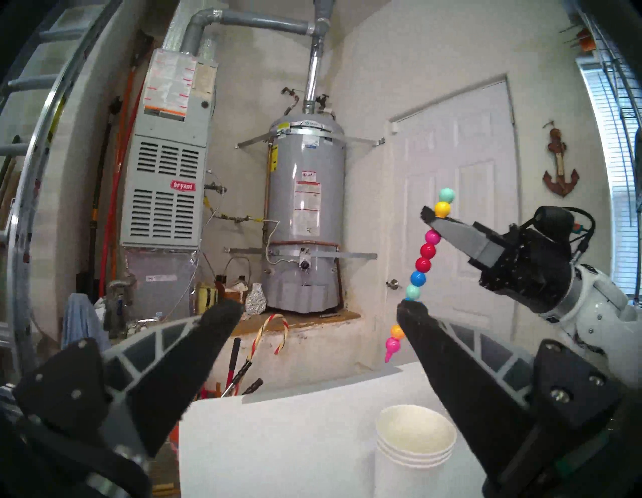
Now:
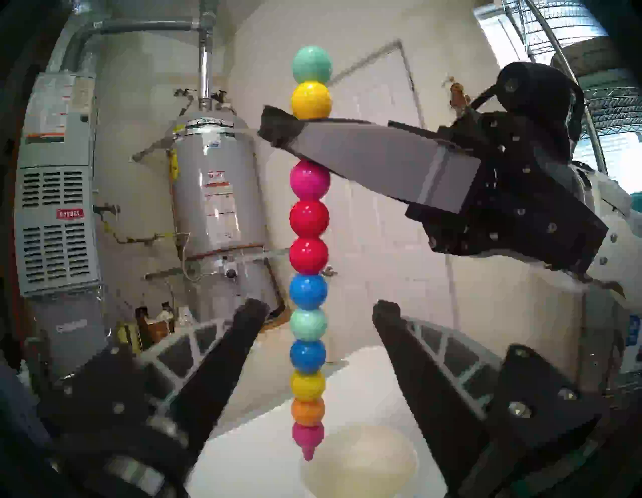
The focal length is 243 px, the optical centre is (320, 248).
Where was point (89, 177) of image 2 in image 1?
[205, 158]
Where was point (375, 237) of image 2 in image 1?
[448, 261]
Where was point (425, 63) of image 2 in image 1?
[528, 101]
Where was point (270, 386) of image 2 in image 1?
[314, 374]
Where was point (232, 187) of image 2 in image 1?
[320, 188]
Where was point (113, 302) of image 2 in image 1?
[200, 266]
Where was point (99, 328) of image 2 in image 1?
[186, 285]
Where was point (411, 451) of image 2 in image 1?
[452, 430]
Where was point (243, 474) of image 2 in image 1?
[307, 429]
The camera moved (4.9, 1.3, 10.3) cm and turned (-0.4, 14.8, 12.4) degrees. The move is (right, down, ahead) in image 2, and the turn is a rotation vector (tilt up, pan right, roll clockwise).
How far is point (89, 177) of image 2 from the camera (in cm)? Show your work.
Match in image 1: (205, 158)
Lens distortion: too large to triangulate
Estimated depth ≈ 86.7 cm
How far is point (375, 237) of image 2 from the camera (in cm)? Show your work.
Match in image 1: (448, 261)
Lens distortion: small
Corrected for the turn = (448, 261) rotated by (0.4, -14.8, -12.4) degrees = (376, 239)
Disparity in y = 239 - 237 = 2 px, too small to triangulate
Estimated depth ≈ 139.7 cm
